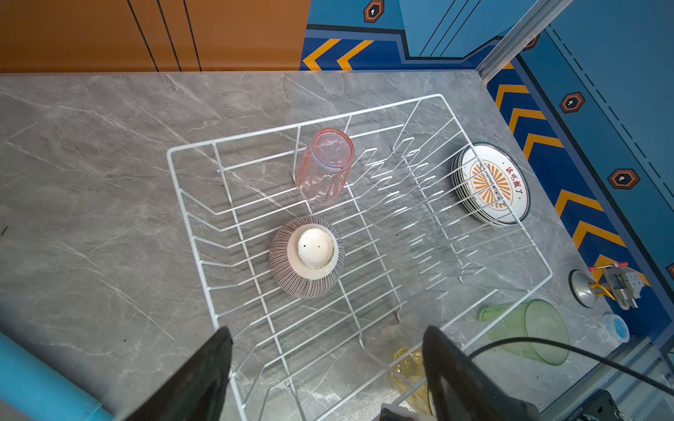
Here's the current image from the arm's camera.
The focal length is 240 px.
**Poking the pink tumbler @ (321, 176) so it drifts away from the green tumbler @ (534, 319): left or right side, as the camera sees it?**
right

**A lid slides in horizontally and hides the green tumbler @ (534, 319) only after hiding the pink tumbler @ (321, 176). From which side of the image does it enter: left or right?**
left

**With y measured upward from the image's bottom edge, is the y of the green tumbler @ (534, 319) greater than the y of the pink tumbler @ (321, 176)?**
no

